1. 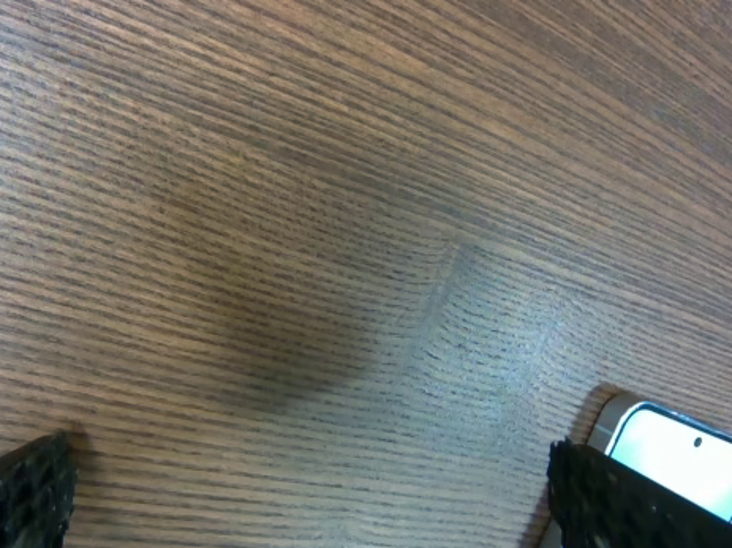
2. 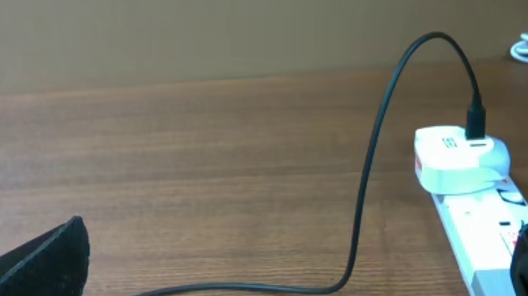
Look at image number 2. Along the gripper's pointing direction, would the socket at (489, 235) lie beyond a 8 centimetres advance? yes
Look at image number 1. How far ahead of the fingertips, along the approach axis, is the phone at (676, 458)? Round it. about 5 centimetres
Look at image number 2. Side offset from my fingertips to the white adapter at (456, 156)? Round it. 12 centimetres right
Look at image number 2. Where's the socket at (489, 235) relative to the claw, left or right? right
